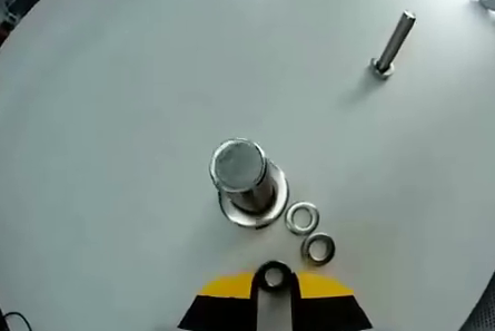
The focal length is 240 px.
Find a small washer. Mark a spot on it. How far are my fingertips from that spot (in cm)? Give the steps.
Where the fingertips would meet: at (266, 261), depth ≈ 12.4 cm
Small washer: at (302, 231), depth ≈ 13.0 cm
Forward = object depth − fingertip depth = 13.0 − 12.4 = 0.6 cm
Right of the fingertips ≈ 2.0 cm
Down from the fingertips ≈ -1.6 cm
Distance = √(forward² + right² + down²) = √(0.6² + 2.0² + (-1.6)²) = 2.6 cm
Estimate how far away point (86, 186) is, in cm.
14.2
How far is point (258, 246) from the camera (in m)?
0.130
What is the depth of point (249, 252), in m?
0.129
